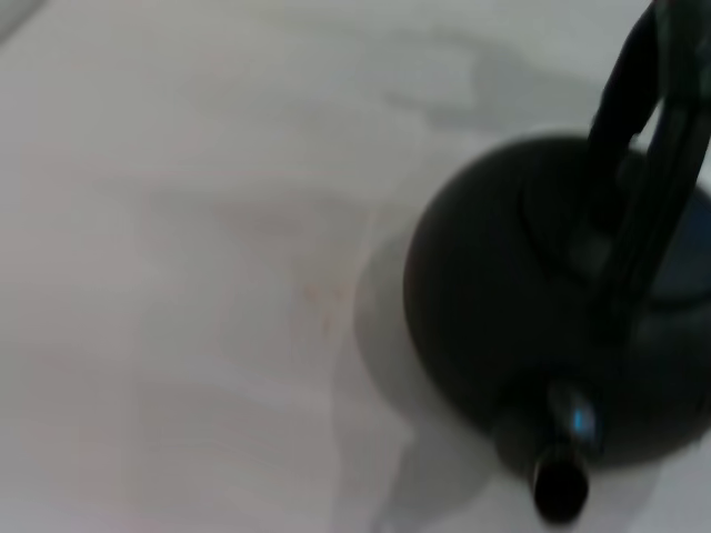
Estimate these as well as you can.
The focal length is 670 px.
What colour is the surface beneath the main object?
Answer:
Pale grey or off-white
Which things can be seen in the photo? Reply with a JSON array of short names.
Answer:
["kettle", "pale surface"]
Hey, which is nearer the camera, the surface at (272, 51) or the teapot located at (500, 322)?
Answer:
teapot located at (500, 322)
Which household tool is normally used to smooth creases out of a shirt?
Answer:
An iron
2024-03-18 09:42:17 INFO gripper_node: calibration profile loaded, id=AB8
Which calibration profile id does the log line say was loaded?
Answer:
The loaded calibration profile id is AB8.
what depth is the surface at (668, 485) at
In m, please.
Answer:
0.249
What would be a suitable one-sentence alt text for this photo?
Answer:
A blurry view from above of a dark, round kettle with a spout and an arched handle on a pale surface.
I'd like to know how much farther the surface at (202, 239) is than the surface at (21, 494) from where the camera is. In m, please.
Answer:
0.071
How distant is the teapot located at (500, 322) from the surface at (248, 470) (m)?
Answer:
0.102
